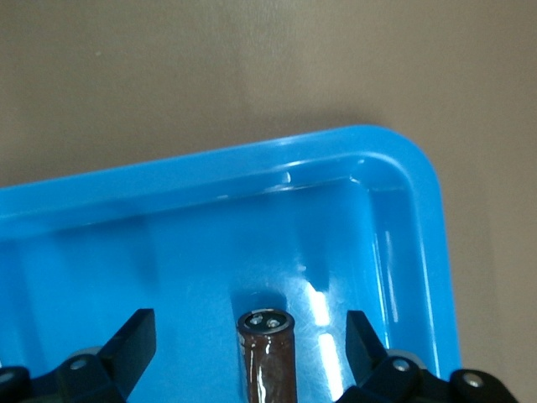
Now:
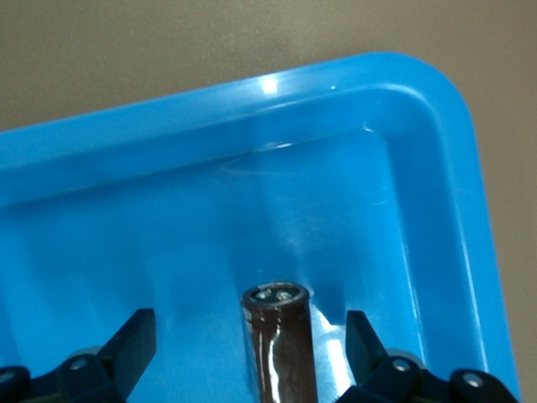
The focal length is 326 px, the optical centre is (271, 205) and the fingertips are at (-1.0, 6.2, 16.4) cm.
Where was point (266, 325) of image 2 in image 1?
[257, 349]
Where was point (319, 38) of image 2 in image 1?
[317, 104]
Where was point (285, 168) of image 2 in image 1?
[282, 210]
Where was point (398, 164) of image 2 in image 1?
[378, 210]
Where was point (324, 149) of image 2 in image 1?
[316, 196]
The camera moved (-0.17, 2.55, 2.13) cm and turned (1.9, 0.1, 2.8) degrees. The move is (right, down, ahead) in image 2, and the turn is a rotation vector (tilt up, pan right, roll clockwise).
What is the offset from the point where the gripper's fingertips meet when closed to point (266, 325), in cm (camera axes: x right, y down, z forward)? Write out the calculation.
In image 1: (257, 349)
Lens distortion: small
With the camera's turn undone = (257, 349) rotated by (-1.9, -0.1, -2.8) degrees = (264, 363)
Parallax in y = 363 - 325 = 38 px
Pixels from centre = 363 - 205 = 158 px
Depth = (focal length * move down - pixels from centre * move ahead) / parallax = (326 * 2.55 - 158 * 2.13) / 38 = (831.3 - 336.54) / 38 = 494.76 / 38 = 13.0 cm
Right of the camera = (x - centre x) * depth / focal length = (266 - 271) * 13.0 / 326 = -0.2 cm
Down from the camera = (y - centre y) * depth / focal length = (325 - 205) * 13.0 / 326 = 4.8 cm
Offset = (right, down, depth) - fingertips = (-0.2, 4.8, 13.0) - (-1.0, 6.2, 16.4) = (0.8, -1.4, -3.4) cm
Between the fingers? maybe
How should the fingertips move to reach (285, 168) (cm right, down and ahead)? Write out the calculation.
In image 1: (282, 210)
Lens distortion: small
With the camera's turn undone = (282, 210) rotated by (-1.9, -0.1, -2.8) degrees = (282, 220)
Parallax in y = 220 - 168 = 52 px
Pixels from centre = 220 - 205 = 15 px
Depth = (focal length * move down - pixels from centre * move ahead) / parallax = (326 * 2.55 - 15 * 2.13) / 52 = (831.3 - 31.95) / 52 = 799.35 / 52 = 15.4 cm
Right of the camera = (x - centre x) * depth / focal length = (285 - 271) * 15.4 / 326 = 0.7 cm
Down from the camera = (y - centre y) * depth / focal length = (168 - 205) * 15.4 / 326 = -1.7 cm
Offset = (right, down, depth) - fingertips = (0.7, -1.7, 15.4) - (-1.0, 6.2, 16.4) = (1.7, -7.9, -1.0) cm
Between the fingers? no
